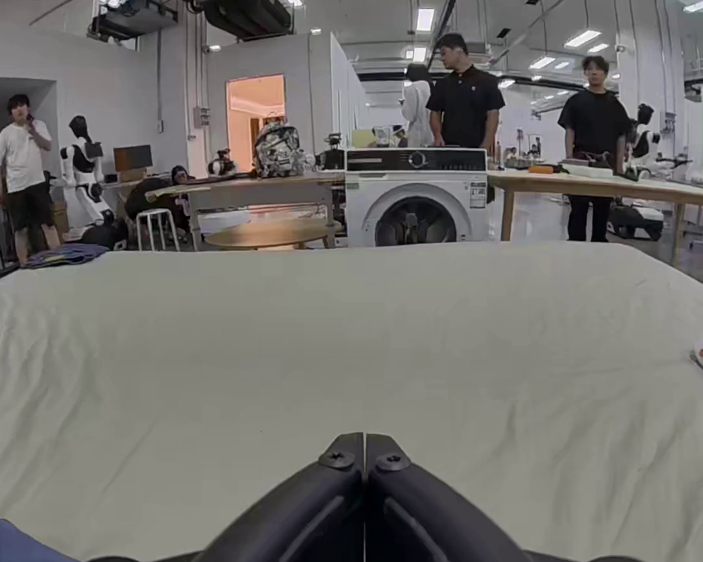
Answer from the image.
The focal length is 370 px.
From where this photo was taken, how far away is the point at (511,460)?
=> From the viewpoint of this photo, the point at (511,460) is 29.6 centimeters away.
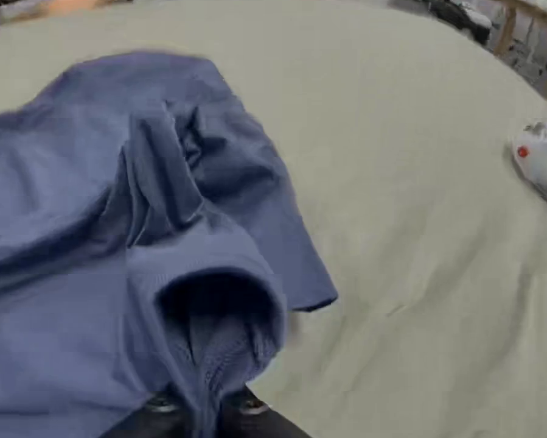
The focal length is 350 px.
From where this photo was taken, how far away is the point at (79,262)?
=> From the viewpoint of this photo, the point at (79,262) is 15.6 centimeters away.
